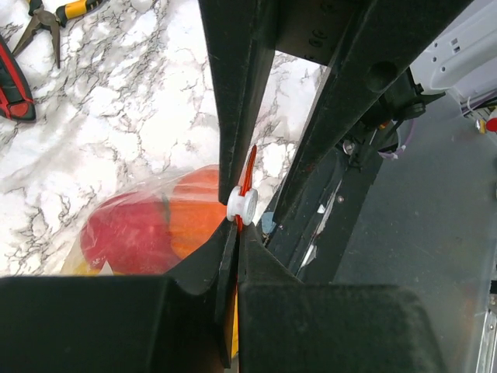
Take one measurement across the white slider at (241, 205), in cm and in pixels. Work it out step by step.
Actual size ≈ 1.3 cm
Edges: (227, 202), (255, 208)
Size in the image = √((255 - 227)² + (208 - 202)²) = 29 px
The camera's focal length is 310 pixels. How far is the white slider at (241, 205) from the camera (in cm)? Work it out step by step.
Distance from the camera = focal length · actual size / size in the image = 310 · 1.3 / 29 = 13.9 cm
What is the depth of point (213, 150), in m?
0.429
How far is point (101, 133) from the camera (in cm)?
36.7
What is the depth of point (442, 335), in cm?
55.6
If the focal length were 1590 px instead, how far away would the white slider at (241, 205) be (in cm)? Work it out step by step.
Distance from the camera = focal length · actual size / size in the image = 1590 · 1.3 / 29 = 71.3 cm
